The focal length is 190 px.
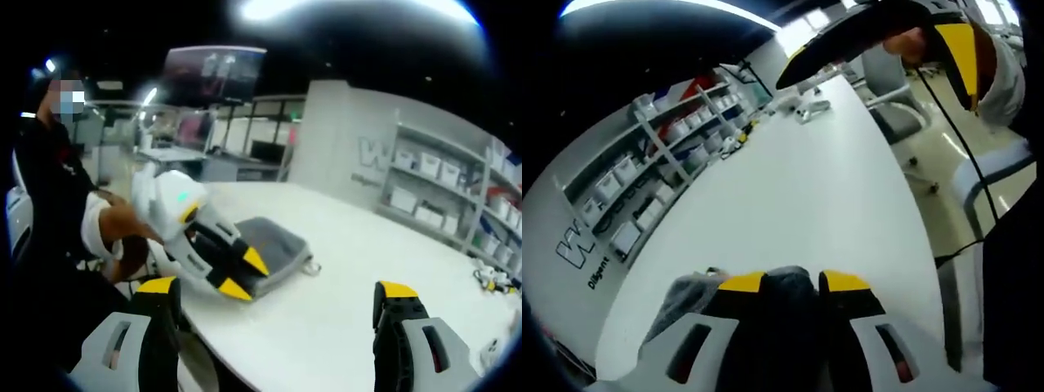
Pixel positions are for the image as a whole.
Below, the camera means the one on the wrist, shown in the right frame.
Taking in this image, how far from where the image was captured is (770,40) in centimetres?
434.5

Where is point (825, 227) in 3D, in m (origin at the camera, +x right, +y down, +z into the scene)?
(0.046, 0.034, 0.197)

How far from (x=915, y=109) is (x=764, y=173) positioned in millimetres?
731

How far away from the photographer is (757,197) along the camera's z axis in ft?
1.182

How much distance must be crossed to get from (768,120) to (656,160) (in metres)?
2.440

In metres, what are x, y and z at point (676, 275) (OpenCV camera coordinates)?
(-0.234, 0.172, 0.326)

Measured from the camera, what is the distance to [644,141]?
7.855 ft

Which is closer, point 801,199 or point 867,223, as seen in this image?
point 867,223

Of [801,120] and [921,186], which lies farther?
[921,186]

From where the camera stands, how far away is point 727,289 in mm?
87

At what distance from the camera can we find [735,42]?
3.405 m

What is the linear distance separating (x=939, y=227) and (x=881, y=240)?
1.005 metres

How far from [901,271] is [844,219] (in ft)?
0.286

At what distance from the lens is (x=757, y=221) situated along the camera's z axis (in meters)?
0.293

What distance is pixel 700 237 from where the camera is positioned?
1.274ft

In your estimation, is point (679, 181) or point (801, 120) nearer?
point (801, 120)

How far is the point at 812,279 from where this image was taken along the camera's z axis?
0.156 metres
